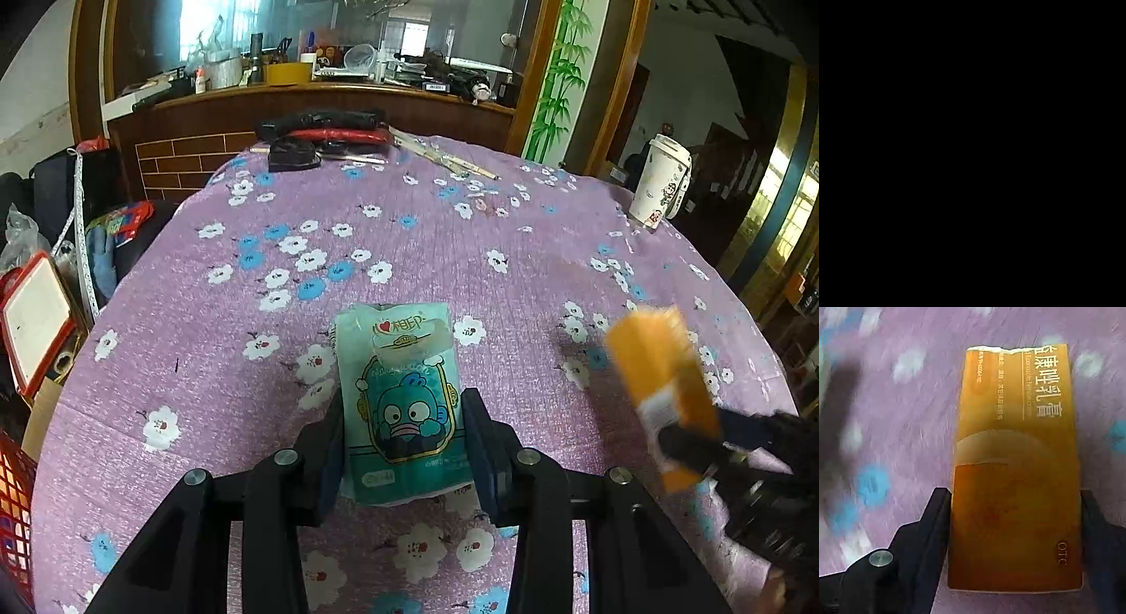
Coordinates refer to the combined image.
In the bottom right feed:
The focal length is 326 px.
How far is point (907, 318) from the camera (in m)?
0.260
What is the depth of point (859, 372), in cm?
22.8
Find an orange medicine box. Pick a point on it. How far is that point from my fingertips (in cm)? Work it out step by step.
Where the fingertips would meet: pixel (1013, 502), depth ≈ 12.9 cm
Orange medicine box: pixel (1015, 466), depth ≈ 11.3 cm
Forward = object depth - fingertip depth = 11.3 - 12.9 = -1.6 cm
Right of the fingertips ≈ 0.1 cm
Down from the fingertips ≈ -1.8 cm
Straight-line distance = √(forward² + right² + down²) = √((-1.6)² + 0.1² + (-1.8)²) = 2.4 cm
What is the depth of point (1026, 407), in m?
0.124
